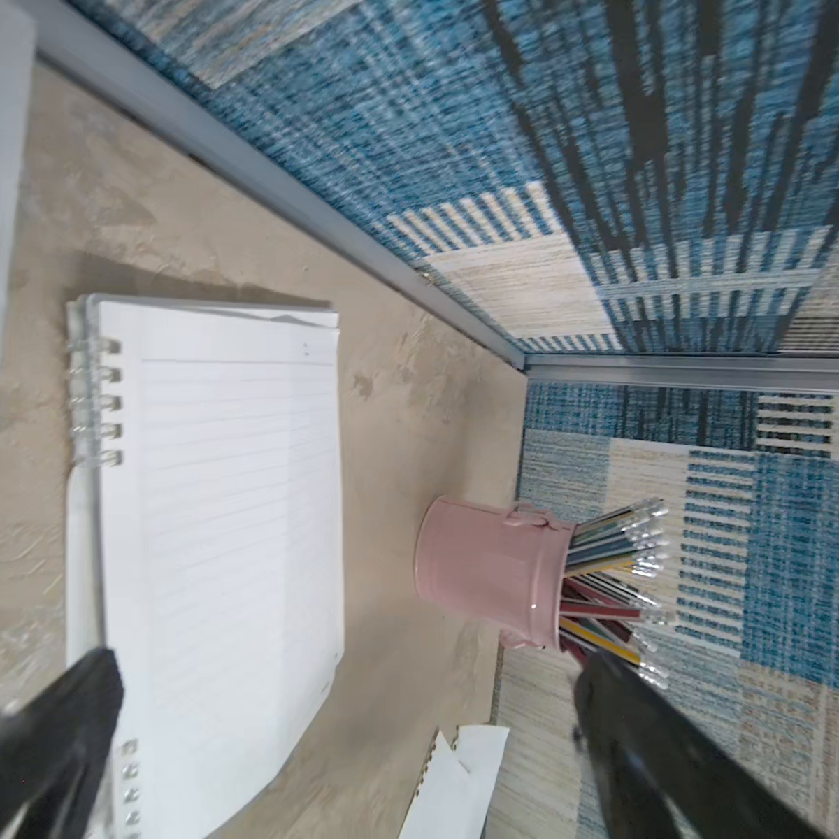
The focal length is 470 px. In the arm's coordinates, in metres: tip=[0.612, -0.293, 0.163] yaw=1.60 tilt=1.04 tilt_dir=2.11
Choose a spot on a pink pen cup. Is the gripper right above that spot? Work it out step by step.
Pink pen cup: pixel (491, 573)
Where the gripper would land: (56, 554)
Error right in the image ≈ 0.272 m
Error up in the image ≈ -0.076 m
Image right, in the arm's axes = (cos(yaw), sin(yaw)) = (cos(1.60), sin(1.60)) = (-0.029, 1.000)
Image up, in the arm's axes = (-sin(yaw), cos(yaw)) = (-1.000, -0.029)
Move = error right × image right + error up × image up = 0.272 × (-0.029, 1.000) + (-0.076) × (-1.000, -0.029) = (0.068, 0.274) m
Target = tip + move = (0.612, -0.293) + (0.068, 0.274) = (0.680, -0.019) m
Length of the move = √(0.068² + 0.274²) = 0.282 m
Lined up (within 0.02 m)? 0.282 ≥ 0.02, so no
